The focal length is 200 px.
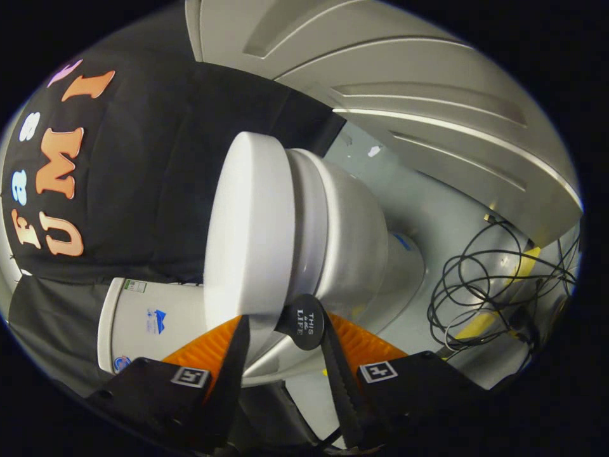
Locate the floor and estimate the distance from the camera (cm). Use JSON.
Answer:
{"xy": [422, 190], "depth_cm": 44.2}

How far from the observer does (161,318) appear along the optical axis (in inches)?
15.31

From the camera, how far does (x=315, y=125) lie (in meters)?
1.076

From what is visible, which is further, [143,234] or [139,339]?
[143,234]

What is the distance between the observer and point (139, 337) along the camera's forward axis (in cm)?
29.4

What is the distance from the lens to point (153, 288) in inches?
18.23

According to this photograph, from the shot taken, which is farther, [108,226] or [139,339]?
[108,226]

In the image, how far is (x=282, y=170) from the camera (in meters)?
0.157

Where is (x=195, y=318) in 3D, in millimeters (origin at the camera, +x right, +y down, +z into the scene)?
(-290, 283, 448)

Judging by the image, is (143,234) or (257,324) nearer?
(257,324)

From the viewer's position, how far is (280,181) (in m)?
0.150

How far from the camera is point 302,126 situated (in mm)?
1045

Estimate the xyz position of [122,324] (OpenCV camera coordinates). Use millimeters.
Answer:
(-447, 279, 295)

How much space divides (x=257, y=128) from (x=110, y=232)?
1.103 m

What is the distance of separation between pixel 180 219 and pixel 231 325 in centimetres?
114.6

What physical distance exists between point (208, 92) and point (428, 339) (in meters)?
1.262

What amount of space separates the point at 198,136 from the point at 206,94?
0.258 meters

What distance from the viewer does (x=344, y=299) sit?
0.539 ft

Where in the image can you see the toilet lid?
(244, 228)
